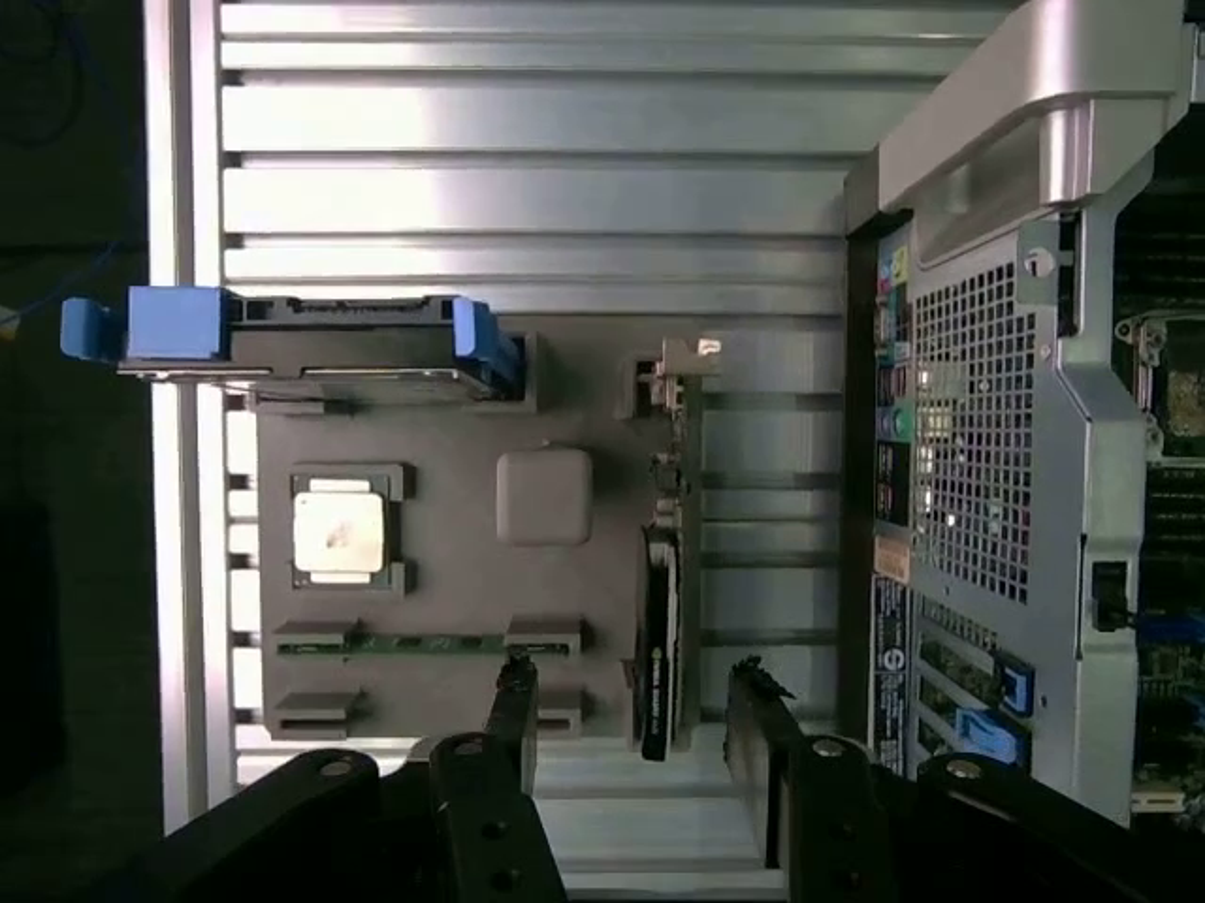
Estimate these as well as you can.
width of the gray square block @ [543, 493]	3 cm
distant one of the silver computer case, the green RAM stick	the green RAM stick
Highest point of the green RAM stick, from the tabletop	3 cm
